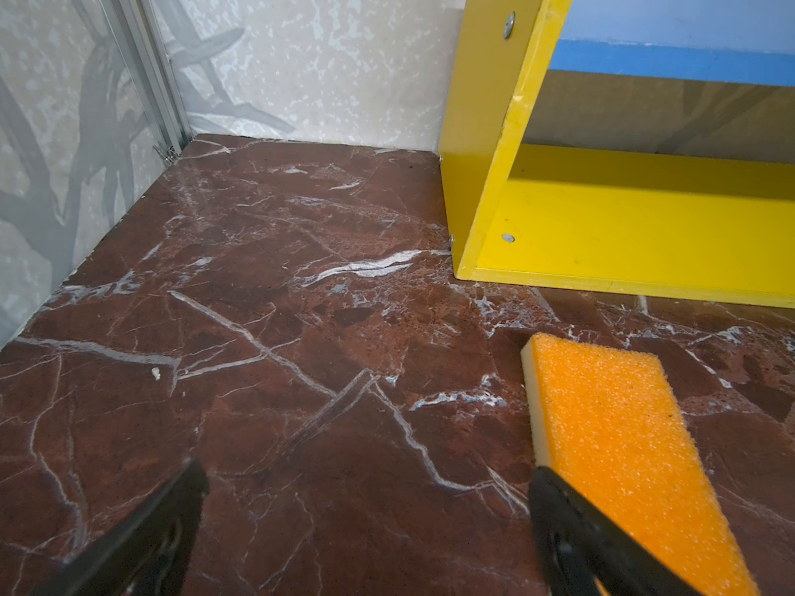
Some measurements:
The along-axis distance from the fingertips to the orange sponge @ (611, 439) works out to 5.1 cm.
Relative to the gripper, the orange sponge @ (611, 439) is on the right.
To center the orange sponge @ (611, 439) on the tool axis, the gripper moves 11.8 cm right and 4.1 cm down.
